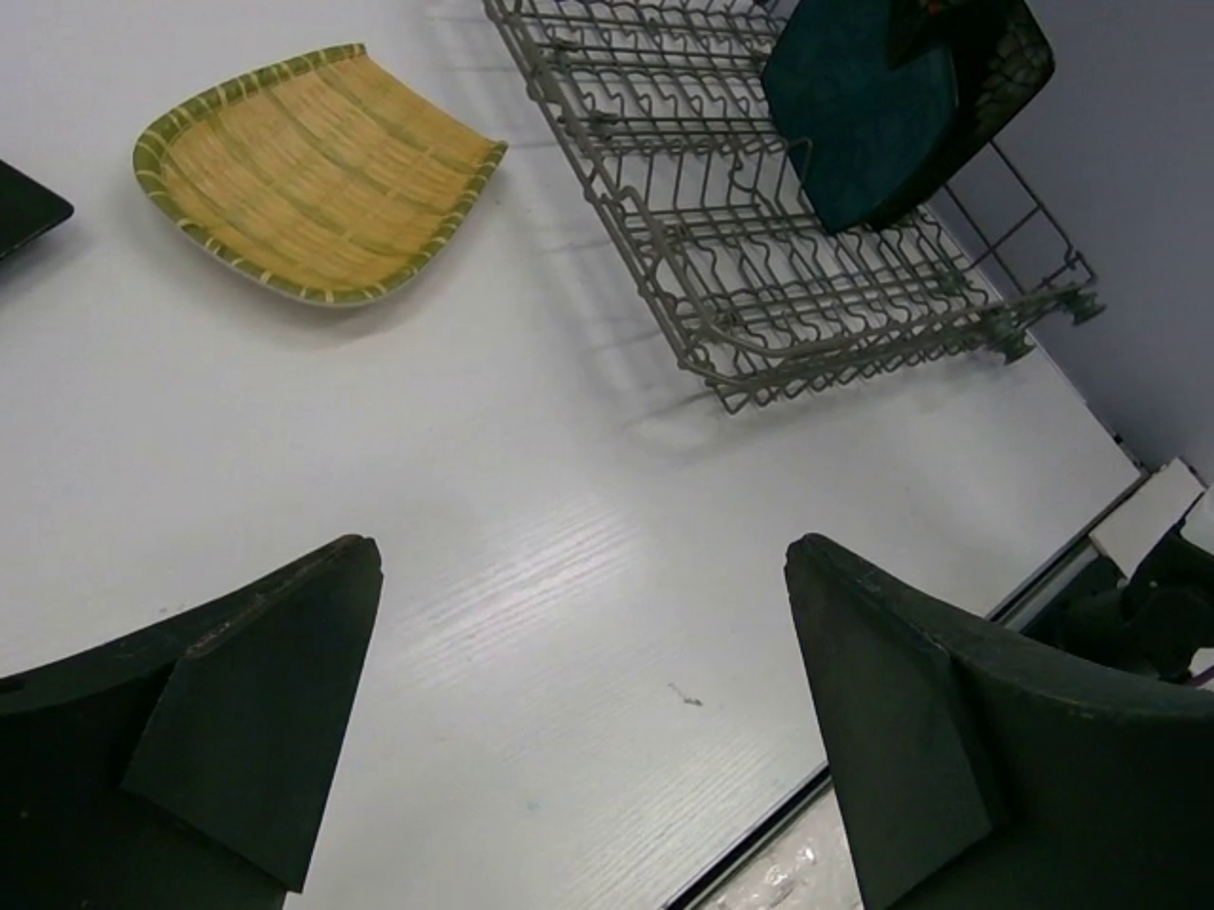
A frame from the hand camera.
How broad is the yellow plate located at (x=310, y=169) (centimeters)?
Around 16.2cm across.
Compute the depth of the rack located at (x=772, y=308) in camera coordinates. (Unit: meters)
The depth is 0.582m.
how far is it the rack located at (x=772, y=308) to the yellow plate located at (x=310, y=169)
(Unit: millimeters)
Best guess: 344mm.
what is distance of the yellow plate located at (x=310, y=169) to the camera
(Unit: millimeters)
It's about 469mm away.
